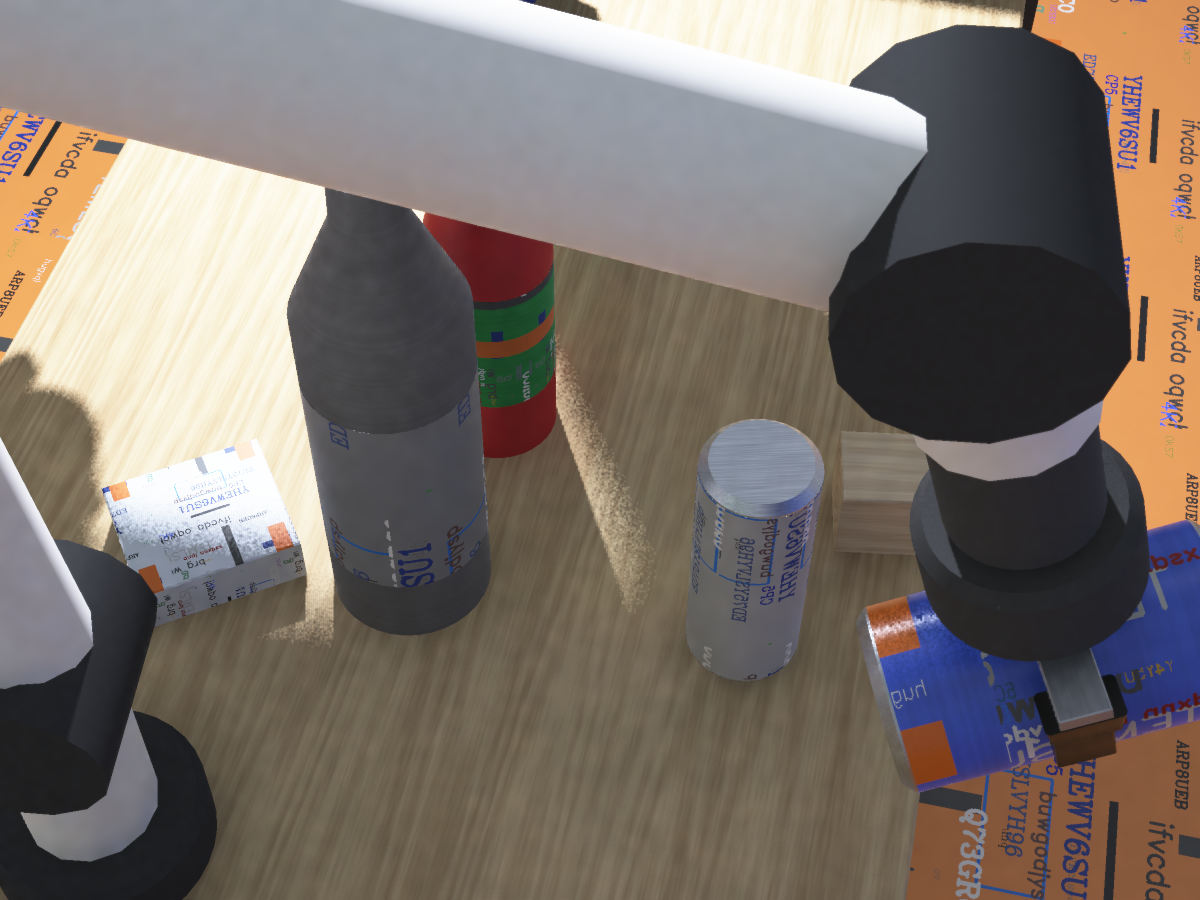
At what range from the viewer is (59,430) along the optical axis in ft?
3.176

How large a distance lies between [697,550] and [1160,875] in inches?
33.34

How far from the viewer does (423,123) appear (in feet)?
1.452

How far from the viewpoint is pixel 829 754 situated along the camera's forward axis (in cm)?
85.2

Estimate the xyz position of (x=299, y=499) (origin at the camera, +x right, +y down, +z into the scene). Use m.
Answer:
(-0.150, 0.025, 0.941)

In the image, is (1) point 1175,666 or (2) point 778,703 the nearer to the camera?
(1) point 1175,666

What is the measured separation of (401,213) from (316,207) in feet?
1.204

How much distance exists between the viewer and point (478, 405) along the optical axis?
31.98 inches

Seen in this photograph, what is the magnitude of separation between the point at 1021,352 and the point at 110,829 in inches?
18.38

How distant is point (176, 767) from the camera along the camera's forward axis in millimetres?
806

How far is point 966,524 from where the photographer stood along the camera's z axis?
55.2 centimetres

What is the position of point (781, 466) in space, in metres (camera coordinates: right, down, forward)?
(0.076, 0.007, 0.785)

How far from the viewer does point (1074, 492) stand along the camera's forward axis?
1.760 feet

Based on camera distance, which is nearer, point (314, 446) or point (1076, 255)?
point (1076, 255)

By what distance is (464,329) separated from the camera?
29.95 inches

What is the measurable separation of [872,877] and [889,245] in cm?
44.1

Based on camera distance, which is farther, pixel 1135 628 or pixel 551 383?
pixel 551 383
